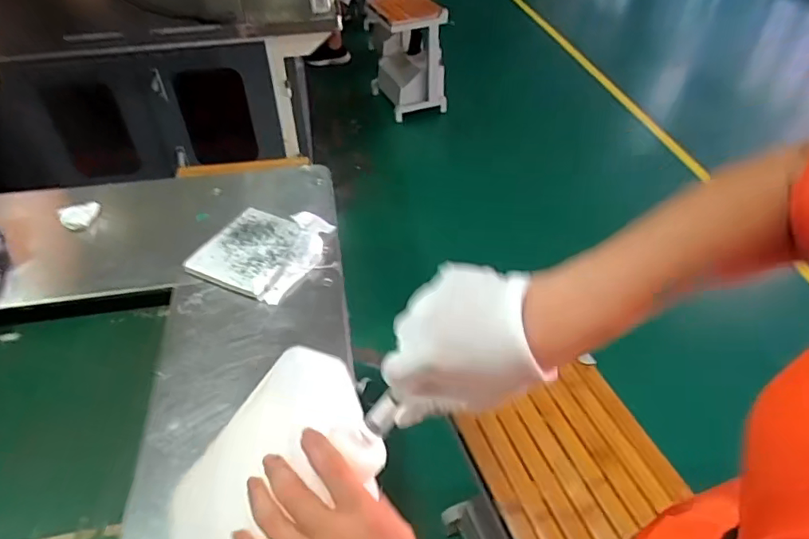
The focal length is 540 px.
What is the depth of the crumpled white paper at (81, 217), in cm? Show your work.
Opposite edges: (58, 218), (100, 210)
Actual size ≈ 7.1 cm
Size in the image = √((100 − 58)² + (218 − 210)²) = 43 px
Depth = focal length × actual size ÷ size in the image = 540 × 7.1 ÷ 43 = 89.2 cm
